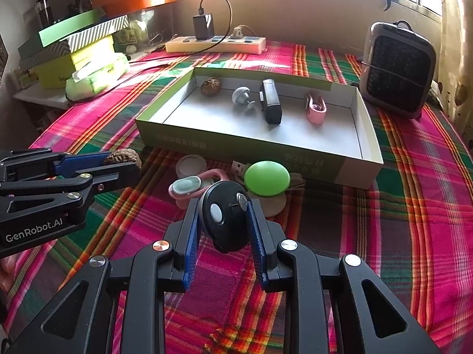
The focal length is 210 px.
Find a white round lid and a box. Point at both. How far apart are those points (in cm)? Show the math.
White round lid: at (191, 165), depth ≈ 18.1 cm
Box: at (180, 113), depth ≈ 27.0 cm
Gap across the image ≈ 6.7 cm
Depth gap = 27.0 − 18.1 = 8.9 cm
Total distance = √(gap across the image² + depth gap²) = √(6.7² + 8.9²) = 11.1 cm
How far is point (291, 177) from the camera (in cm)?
16.1
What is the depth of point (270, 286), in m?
0.064
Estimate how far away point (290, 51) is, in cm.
45.2
